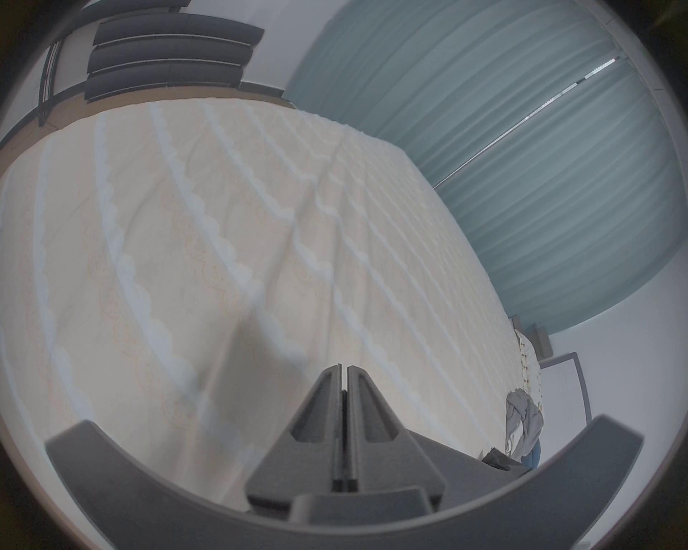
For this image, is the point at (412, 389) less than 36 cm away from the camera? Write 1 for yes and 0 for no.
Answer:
1
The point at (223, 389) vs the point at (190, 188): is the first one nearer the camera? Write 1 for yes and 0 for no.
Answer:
1
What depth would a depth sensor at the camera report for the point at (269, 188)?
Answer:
20.0 cm
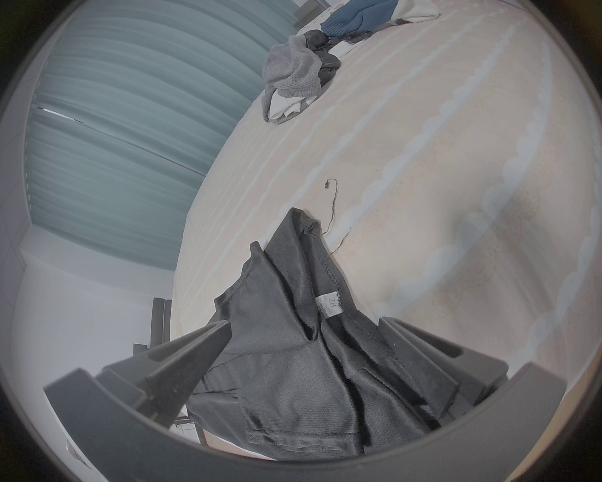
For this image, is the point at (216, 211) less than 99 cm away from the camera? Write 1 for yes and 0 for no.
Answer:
1
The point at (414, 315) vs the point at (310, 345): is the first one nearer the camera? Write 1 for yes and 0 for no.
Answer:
1
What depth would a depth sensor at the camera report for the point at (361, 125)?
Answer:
15.6 cm
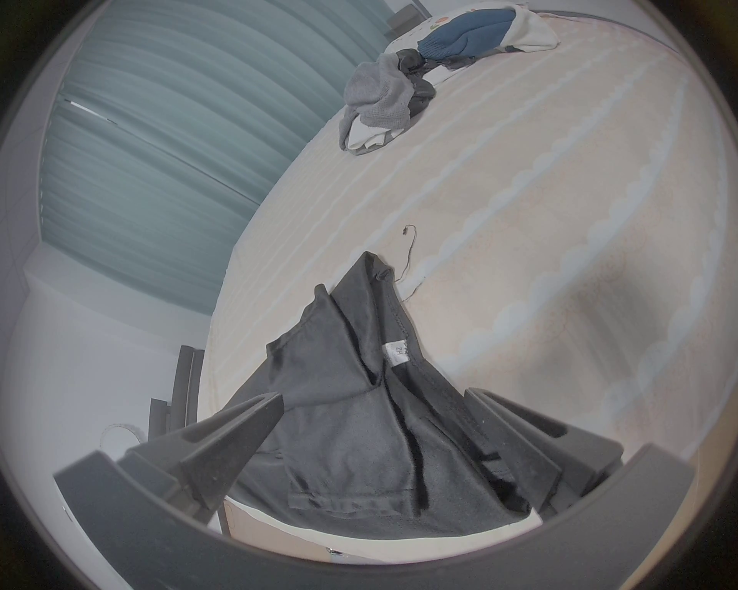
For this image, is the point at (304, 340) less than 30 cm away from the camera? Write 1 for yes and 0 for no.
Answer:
1
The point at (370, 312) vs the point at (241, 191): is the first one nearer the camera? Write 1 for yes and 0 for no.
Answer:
1
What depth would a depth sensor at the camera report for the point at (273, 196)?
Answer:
94.0 cm
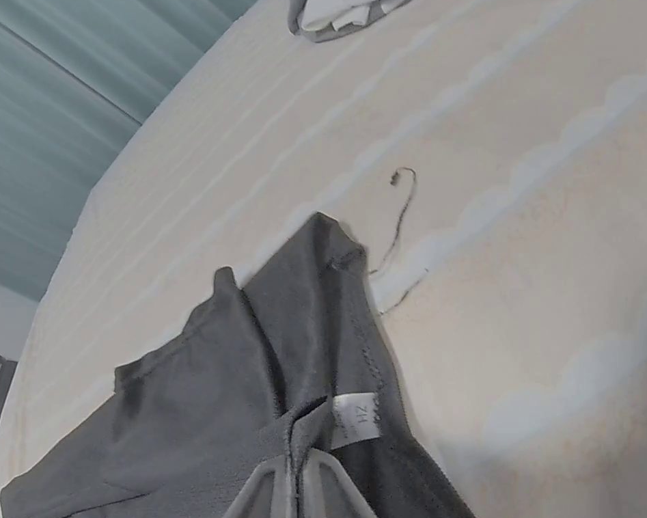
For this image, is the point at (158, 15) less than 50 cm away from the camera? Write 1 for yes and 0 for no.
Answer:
0
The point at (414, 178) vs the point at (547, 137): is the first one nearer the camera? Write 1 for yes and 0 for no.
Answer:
0
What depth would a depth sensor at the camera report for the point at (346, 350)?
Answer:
14.7 cm
